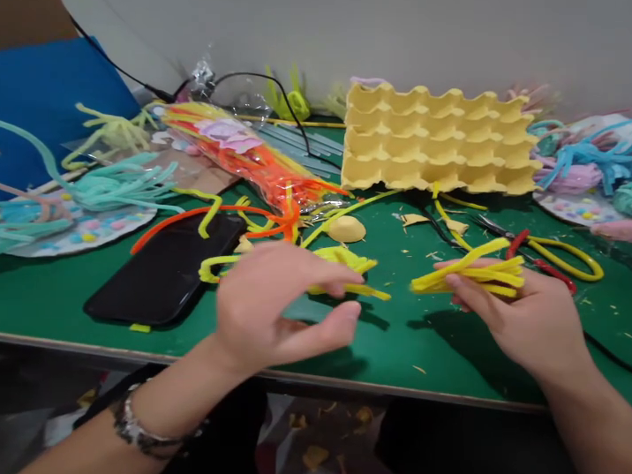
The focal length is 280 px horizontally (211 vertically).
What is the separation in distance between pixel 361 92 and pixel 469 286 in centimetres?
40.0

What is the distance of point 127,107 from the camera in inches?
19.62

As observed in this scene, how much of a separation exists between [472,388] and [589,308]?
0.515ft

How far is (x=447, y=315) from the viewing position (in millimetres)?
234

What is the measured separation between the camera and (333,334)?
0.413 ft

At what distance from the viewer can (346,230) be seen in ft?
1.039

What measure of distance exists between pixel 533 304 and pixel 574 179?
1.045 ft

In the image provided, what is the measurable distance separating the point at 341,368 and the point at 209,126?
1.366 feet

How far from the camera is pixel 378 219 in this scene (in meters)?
0.345

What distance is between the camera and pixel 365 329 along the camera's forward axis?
0.751 ft

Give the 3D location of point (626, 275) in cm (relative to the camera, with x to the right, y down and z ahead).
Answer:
(34.6, 5.5, 26.5)

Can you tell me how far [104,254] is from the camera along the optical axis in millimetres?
312

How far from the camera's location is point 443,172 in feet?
1.206

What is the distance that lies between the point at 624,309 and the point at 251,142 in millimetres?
481

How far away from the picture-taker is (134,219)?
1.142 feet

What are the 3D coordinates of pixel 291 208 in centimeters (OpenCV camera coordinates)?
(-2.4, -4.1, 31.6)

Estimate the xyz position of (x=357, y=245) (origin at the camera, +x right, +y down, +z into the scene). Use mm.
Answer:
(49, 14, 313)
